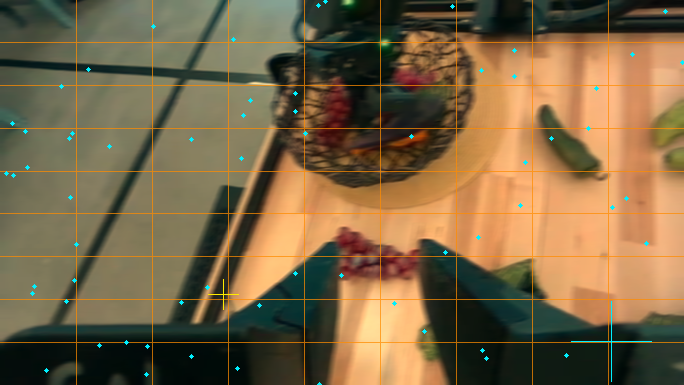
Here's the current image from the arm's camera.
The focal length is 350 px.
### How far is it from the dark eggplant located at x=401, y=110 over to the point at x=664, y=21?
approximately 49.6 cm

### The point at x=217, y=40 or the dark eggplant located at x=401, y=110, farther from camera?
the point at x=217, y=40

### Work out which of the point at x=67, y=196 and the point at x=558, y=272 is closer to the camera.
the point at x=558, y=272

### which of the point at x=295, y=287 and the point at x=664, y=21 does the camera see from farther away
the point at x=664, y=21

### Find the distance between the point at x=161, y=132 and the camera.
approximately 196.1 cm

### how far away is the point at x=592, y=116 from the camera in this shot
approximately 53.3 cm

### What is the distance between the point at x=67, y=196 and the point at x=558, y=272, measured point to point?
approximately 237.0 cm

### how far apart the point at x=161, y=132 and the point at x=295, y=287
approximately 218.7 cm

